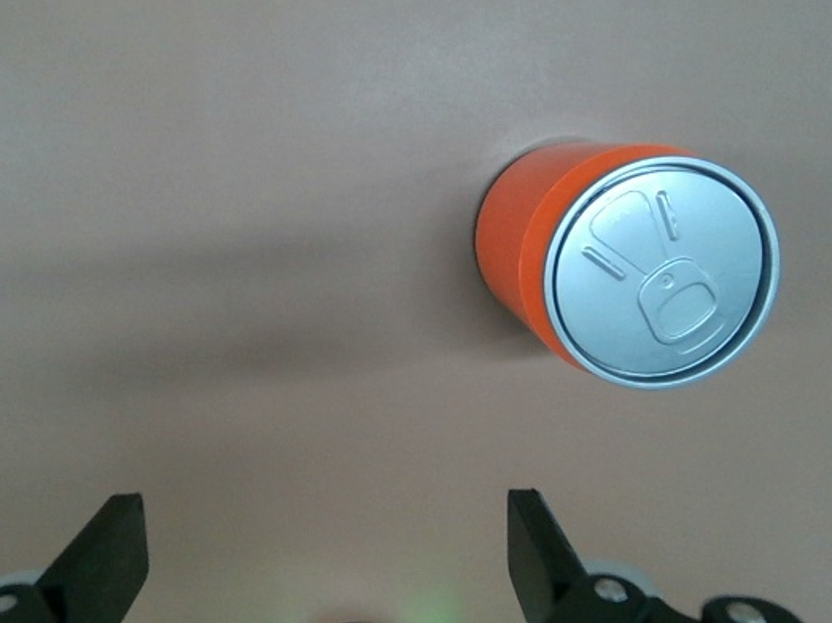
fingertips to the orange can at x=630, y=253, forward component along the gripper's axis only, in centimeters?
26.0 cm
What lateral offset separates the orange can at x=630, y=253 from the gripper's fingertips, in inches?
right: 7.6 in
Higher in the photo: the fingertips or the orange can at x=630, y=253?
the orange can at x=630, y=253
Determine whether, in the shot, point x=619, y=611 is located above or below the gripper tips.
below
